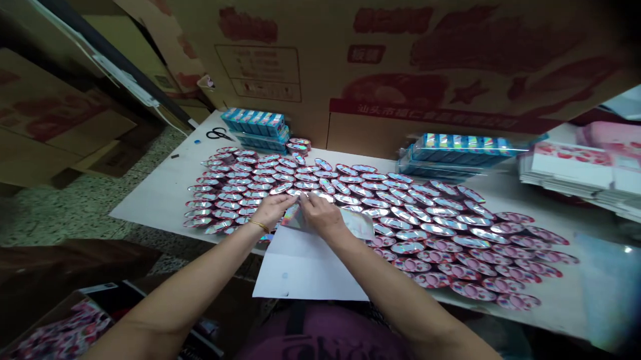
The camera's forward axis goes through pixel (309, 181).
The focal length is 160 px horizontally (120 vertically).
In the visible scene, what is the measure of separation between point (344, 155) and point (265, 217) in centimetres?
52.6

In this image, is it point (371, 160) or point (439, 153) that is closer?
point (439, 153)

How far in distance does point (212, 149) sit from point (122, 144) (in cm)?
164.2

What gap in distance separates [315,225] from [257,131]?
0.49 meters

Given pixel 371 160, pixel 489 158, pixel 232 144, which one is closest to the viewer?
pixel 489 158

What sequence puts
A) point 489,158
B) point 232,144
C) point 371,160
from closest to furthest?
point 489,158 < point 371,160 < point 232,144

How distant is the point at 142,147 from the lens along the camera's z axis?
1.84 metres

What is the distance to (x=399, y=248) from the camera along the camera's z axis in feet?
1.39

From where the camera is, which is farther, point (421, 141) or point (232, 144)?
point (232, 144)

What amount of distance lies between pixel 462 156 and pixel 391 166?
221mm

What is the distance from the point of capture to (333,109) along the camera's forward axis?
501 mm

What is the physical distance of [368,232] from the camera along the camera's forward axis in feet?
1.35

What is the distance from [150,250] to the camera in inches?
47.53

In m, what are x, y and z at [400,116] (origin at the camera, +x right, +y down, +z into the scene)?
(0.266, -0.252, 0.464)

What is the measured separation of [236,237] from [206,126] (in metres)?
0.87

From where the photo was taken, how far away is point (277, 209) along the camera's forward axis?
29.6 cm

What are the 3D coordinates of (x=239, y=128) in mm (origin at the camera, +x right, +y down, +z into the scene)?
(-258, -260, 588)

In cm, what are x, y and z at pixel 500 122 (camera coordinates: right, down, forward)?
(50.1, -20.3, 41.5)

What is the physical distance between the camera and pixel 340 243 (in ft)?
0.93

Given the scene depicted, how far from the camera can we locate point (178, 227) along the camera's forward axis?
58.1 centimetres

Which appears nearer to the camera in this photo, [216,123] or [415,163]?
[415,163]

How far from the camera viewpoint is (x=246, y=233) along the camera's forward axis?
265 mm

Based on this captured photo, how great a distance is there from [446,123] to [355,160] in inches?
12.15
